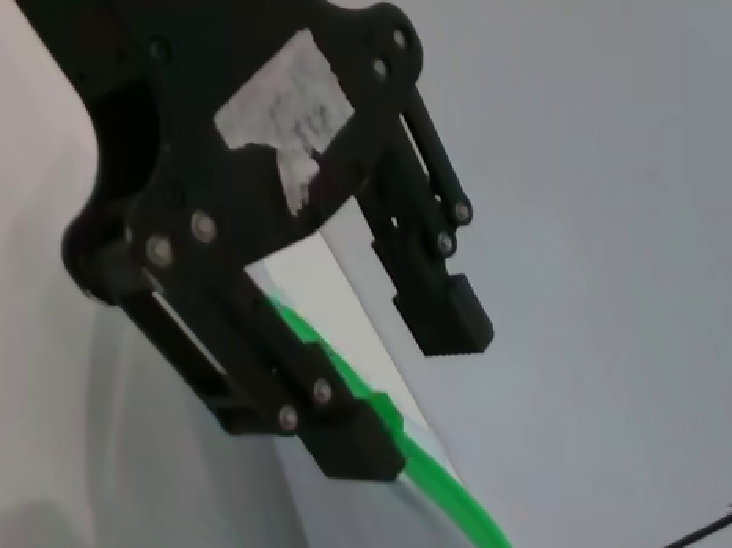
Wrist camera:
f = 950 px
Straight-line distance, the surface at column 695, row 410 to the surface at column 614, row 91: 15.4 cm.
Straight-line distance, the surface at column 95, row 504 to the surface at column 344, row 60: 21.5 cm.
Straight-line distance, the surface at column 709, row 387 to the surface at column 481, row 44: 21.2 cm.
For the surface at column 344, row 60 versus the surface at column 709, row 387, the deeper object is the surface at column 709, row 387.
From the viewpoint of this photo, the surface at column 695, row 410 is 42.6 cm away.
